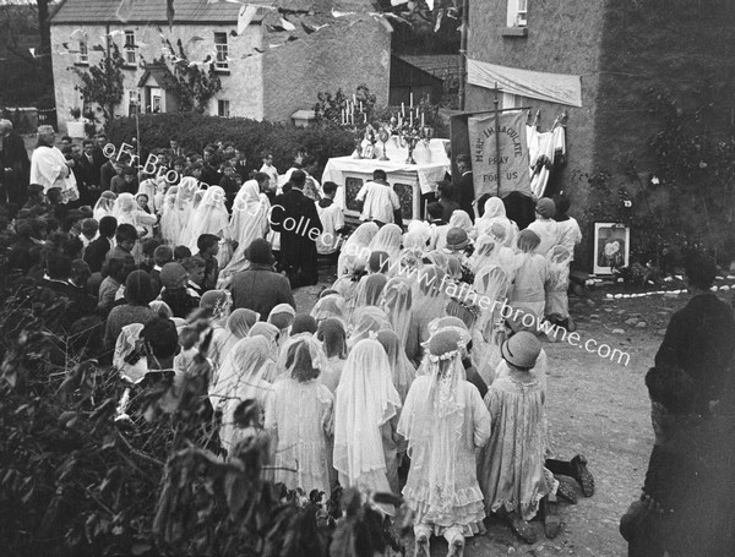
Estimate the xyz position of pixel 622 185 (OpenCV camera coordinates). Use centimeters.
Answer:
(402, -146, 1268)

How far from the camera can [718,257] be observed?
1328cm

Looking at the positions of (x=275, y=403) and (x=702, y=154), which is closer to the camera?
(x=275, y=403)

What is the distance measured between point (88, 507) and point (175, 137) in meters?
20.4

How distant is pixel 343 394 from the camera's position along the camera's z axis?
5.79 metres

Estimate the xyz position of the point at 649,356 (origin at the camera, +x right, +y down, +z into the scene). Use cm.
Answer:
(350, 97, 998)

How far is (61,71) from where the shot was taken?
121ft

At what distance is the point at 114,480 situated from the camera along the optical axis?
10.0ft

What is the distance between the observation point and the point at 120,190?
13656 millimetres

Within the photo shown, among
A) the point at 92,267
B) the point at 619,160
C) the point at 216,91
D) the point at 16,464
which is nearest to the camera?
the point at 16,464

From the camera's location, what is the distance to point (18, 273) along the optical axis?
23.1ft

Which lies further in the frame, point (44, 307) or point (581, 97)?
point (581, 97)

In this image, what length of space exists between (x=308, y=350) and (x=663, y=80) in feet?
29.9

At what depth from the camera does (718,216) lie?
1320cm

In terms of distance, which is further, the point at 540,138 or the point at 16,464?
the point at 540,138

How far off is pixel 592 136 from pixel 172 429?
10613 millimetres

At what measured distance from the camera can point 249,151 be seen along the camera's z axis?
20156mm

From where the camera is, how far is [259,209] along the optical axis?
1255 cm

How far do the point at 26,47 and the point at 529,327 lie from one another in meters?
39.2

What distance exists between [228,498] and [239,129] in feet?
62.9

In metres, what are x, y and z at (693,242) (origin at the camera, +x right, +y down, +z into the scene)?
(5.26, -0.57, 13.00)

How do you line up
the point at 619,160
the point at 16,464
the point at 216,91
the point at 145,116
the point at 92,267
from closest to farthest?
the point at 16,464 → the point at 92,267 → the point at 619,160 → the point at 145,116 → the point at 216,91

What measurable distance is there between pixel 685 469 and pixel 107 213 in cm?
902
